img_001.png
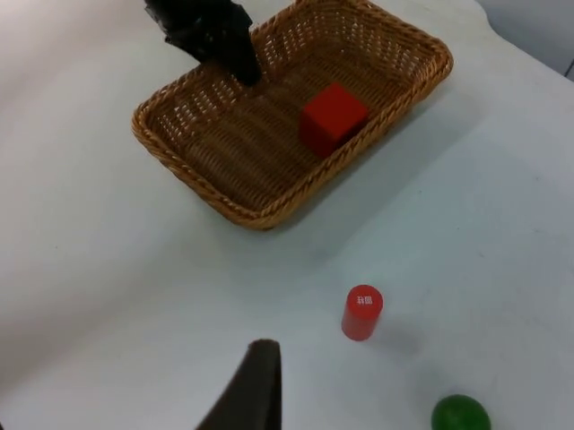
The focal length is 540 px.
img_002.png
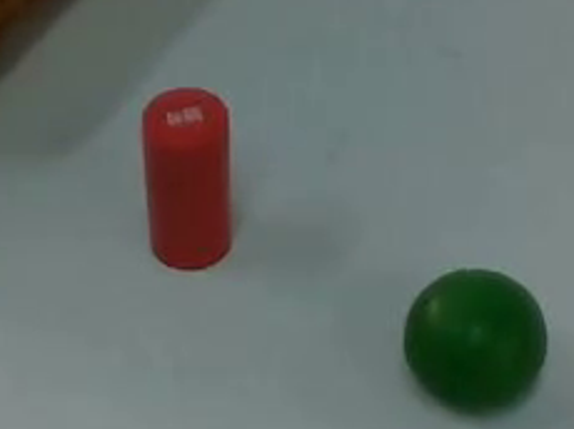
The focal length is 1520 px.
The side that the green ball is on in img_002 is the right.
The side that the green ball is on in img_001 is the right.
